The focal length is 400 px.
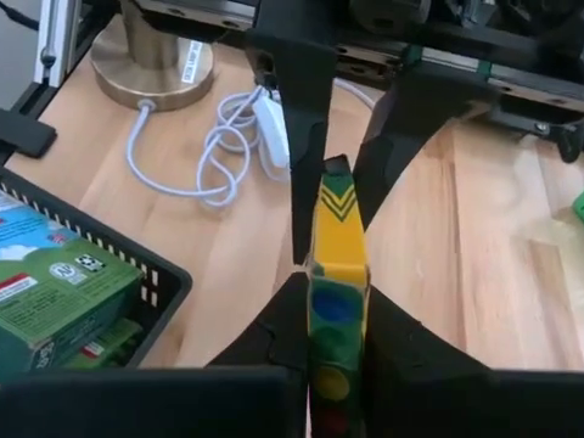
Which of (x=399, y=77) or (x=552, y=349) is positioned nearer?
(x=399, y=77)

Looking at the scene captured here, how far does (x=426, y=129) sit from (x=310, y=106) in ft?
0.128

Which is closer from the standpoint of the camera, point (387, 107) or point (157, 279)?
point (387, 107)

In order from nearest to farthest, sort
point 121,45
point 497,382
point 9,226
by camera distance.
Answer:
point 497,382 < point 9,226 < point 121,45

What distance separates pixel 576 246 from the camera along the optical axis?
1.100 feet

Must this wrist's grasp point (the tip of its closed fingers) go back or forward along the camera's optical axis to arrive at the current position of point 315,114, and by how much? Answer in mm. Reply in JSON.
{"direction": "forward", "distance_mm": 21}

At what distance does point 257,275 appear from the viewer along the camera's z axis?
10.36 inches

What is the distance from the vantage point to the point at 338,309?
7.0cm

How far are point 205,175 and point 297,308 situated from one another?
22.6 centimetres

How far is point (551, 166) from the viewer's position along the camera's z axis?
0.382 meters

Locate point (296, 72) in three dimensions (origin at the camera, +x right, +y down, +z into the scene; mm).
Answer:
(1, -45, 121)

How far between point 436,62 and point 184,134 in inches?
8.99

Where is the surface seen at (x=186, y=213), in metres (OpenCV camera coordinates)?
(-0.073, -0.004, 0.275)

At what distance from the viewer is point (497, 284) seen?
0.984 feet

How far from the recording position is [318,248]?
7.5cm

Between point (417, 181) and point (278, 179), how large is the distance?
123 millimetres

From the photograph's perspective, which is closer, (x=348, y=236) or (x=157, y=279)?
(x=348, y=236)

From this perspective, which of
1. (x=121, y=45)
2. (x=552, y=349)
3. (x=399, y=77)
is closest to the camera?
(x=399, y=77)

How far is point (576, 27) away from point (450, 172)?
0.790 feet

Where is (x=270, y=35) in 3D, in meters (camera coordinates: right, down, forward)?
(-0.006, -0.054, 0.116)

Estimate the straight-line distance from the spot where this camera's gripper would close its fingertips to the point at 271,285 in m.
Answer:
0.157

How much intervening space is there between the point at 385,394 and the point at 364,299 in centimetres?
1.6

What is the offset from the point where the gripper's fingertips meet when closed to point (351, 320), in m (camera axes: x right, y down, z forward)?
(0.000, -0.001, -0.039)

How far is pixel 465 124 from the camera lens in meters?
0.387

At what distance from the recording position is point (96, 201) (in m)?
0.266

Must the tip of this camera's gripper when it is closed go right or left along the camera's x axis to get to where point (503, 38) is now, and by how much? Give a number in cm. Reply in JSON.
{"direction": "right", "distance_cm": 5.5}

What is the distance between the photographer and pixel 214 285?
0.833 ft
